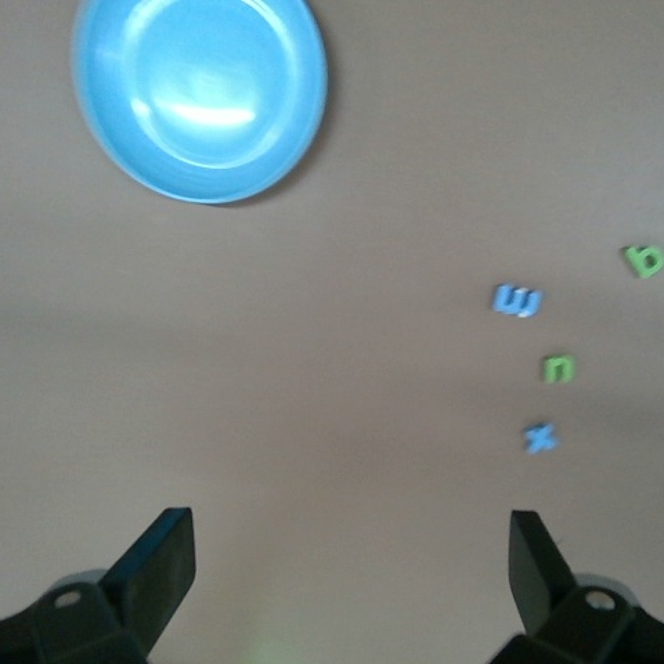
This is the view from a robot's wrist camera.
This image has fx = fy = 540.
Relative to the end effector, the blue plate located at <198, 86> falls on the left.
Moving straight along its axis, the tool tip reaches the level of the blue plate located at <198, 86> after thirty centimetres.
